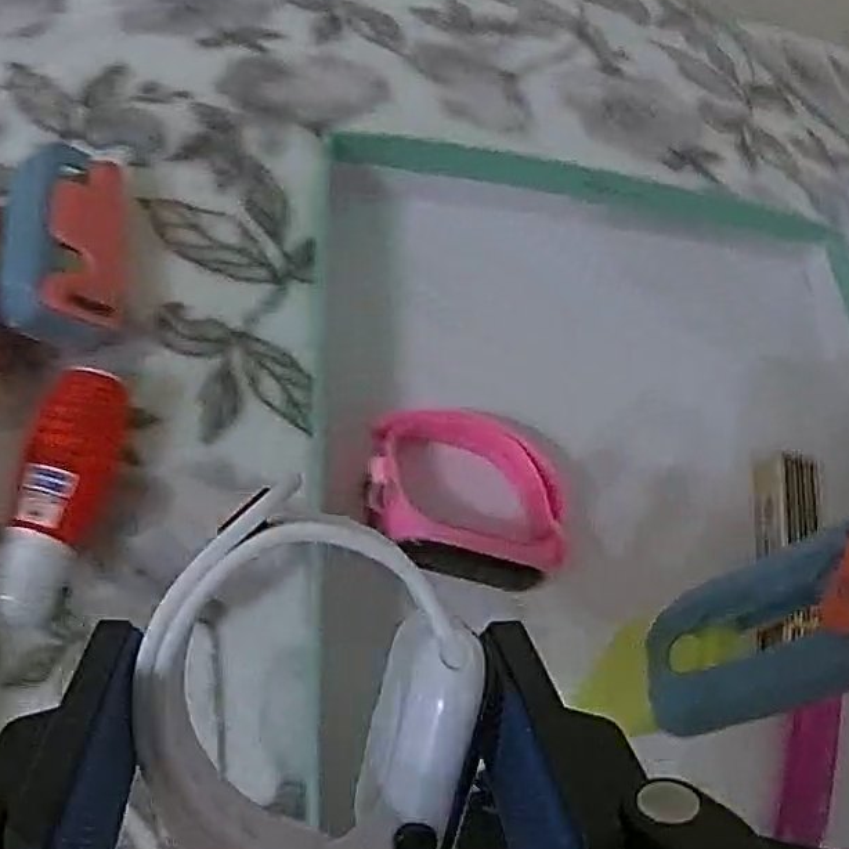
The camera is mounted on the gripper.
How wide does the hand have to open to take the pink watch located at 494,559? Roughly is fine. The pink watch located at 494,559 is approximately 6 cm in width.
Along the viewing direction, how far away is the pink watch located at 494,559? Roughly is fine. Looking through the camera, the pink watch located at 494,559 is about 23 cm away.
